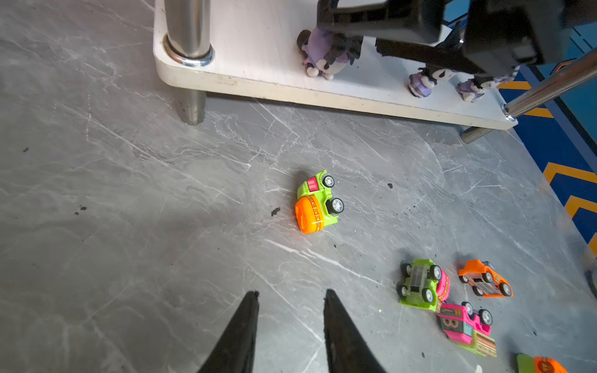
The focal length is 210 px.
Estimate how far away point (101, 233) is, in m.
0.139
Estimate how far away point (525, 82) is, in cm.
54.9
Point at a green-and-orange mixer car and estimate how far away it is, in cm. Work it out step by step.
Position in the image: (316, 206)
Edges: (295, 211), (332, 195)
Size in the image = sqrt((332 - 295)^2 + (211 - 195)^2) = 40 px
Physical size ≈ 3.6 cm
Depth = focal length * physical size / size in the image = 210 * 3.6 / 40 = 18.9 cm
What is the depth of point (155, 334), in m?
0.131
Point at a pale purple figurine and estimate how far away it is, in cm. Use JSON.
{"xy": [328, 49], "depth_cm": 16.2}
